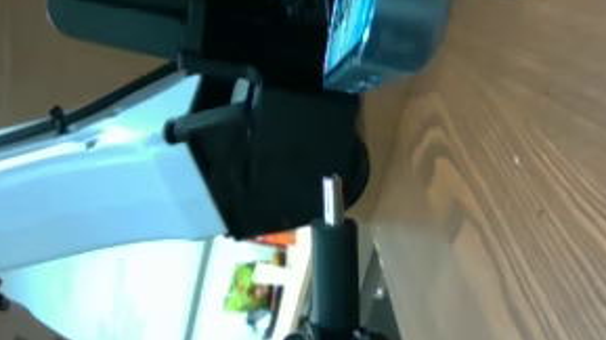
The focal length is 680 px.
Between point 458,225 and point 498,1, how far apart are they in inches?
8.53

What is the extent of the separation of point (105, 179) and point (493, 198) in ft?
1.195

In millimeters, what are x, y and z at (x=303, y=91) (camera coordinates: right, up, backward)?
(0, 28, -242)

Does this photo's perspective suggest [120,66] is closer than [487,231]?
No

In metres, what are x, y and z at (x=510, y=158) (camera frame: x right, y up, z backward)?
(0.166, 0.009, -0.536)

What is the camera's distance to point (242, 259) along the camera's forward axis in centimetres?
246.3

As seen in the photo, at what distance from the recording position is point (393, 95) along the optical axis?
907 millimetres

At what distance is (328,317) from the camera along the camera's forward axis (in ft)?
0.324

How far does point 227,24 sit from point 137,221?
0.305 ft

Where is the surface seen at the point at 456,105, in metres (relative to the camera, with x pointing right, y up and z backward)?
(0.159, 0.066, -0.693)

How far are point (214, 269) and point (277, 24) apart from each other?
231.9cm

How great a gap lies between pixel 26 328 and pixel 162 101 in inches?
7.23

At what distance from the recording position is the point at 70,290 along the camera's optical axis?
2.555m

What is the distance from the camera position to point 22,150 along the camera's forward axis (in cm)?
29.3

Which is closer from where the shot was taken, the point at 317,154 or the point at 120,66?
the point at 317,154

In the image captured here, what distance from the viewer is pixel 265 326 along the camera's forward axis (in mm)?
2442

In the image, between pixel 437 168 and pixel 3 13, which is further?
pixel 3 13

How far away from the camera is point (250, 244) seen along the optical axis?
2.419m

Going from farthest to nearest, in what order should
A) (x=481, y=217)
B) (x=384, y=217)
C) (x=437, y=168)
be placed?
(x=384, y=217)
(x=437, y=168)
(x=481, y=217)

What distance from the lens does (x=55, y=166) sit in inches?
11.06

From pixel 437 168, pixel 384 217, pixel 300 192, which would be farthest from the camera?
pixel 384 217

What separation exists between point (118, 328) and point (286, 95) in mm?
2525

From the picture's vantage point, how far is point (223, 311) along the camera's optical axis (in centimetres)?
256.7
